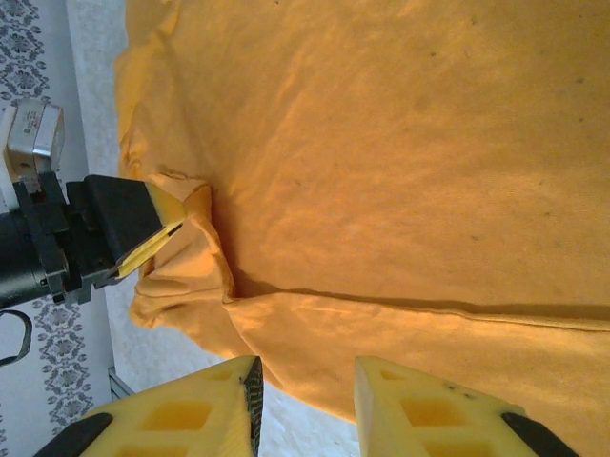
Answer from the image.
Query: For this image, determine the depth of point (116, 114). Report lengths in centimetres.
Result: 51.6
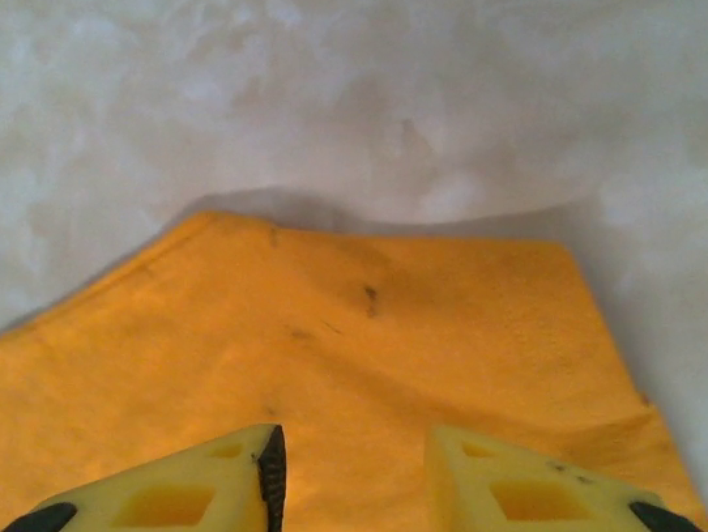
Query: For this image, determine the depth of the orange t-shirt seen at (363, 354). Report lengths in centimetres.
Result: 16.7
